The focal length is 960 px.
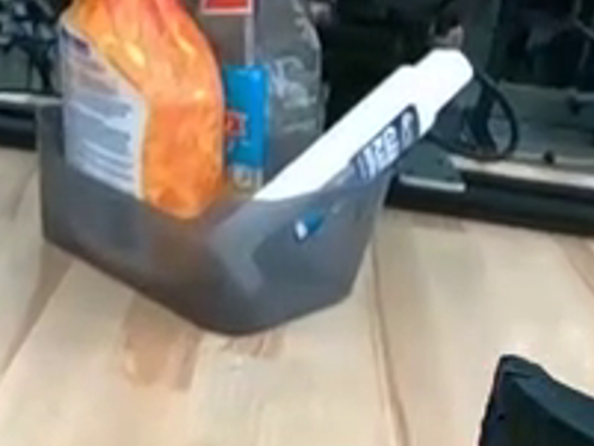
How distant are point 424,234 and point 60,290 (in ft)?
0.980

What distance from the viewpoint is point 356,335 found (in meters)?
0.555

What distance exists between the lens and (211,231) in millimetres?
513

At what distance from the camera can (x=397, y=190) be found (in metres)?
0.776

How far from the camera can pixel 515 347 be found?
0.576 metres

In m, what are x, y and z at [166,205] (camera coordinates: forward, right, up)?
(0.518, -0.071, 0.010)

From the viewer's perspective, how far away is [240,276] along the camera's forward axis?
1.713 feet

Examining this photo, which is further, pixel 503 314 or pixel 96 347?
pixel 503 314

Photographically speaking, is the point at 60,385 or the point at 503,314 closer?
the point at 60,385

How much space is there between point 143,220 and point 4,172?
0.772 ft

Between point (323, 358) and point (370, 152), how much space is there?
11.9 centimetres

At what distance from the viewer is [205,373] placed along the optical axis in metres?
0.482

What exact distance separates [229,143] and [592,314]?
0.867ft

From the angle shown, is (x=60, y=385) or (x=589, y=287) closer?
(x=60, y=385)

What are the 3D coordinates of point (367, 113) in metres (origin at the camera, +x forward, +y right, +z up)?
(0.558, 0.037, 0.061)

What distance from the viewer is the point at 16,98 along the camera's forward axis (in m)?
0.845

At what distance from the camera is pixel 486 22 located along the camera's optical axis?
573 millimetres

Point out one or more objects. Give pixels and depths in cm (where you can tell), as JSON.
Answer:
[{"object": "orange spray bottle", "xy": [134, 60], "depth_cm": 49.2}, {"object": "grey bin", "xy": [214, 240], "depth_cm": 51.4}, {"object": "clear spray bottle", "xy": [252, 16]}]
